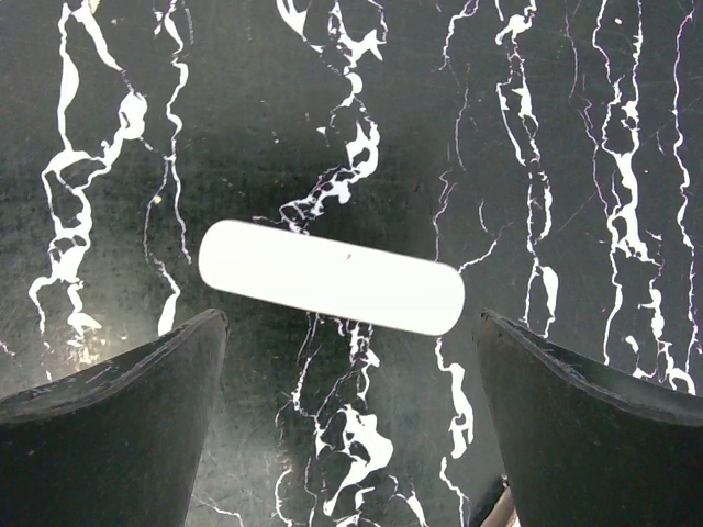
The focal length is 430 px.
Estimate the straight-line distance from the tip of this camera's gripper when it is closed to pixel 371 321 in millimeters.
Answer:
20

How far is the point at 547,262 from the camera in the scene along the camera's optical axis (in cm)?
23.5

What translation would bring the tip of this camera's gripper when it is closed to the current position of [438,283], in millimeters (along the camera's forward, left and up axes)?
(14, -33, 13)

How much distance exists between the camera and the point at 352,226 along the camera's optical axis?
213 mm

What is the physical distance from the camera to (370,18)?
0.681 ft

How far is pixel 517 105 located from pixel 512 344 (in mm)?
160

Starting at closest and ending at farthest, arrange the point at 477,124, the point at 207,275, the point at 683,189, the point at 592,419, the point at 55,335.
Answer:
the point at 592,419 → the point at 207,275 → the point at 55,335 → the point at 477,124 → the point at 683,189

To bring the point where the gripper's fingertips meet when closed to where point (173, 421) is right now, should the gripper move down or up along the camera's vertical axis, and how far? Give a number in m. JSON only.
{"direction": "down", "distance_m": 0.018}

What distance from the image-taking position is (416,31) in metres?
0.212

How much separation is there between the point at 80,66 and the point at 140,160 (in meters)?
0.046

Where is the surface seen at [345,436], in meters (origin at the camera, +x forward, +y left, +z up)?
(0.220, 0.005, -0.086)

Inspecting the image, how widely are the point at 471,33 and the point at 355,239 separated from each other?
122 millimetres

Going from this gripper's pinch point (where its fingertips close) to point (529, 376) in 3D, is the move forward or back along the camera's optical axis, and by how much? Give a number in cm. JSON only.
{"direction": "back", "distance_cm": 4.6}

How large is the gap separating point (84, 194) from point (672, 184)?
31.1 centimetres

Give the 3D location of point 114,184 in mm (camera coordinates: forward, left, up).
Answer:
(191, 108, 37)

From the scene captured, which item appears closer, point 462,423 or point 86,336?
point 86,336

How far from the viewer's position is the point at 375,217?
0.215 m

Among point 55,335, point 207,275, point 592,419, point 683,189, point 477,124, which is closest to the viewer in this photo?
point 592,419

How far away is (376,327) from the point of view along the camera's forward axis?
21.9 centimetres

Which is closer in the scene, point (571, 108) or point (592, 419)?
point (592, 419)

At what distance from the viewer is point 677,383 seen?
0.256 m

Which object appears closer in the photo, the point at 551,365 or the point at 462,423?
the point at 551,365

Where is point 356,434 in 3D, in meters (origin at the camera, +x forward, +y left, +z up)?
(0.221, 0.000, -0.085)

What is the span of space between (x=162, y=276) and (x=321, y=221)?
0.257 feet

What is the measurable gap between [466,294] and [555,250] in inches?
2.24

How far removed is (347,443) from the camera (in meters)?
0.220

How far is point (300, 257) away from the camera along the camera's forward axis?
0.162 m
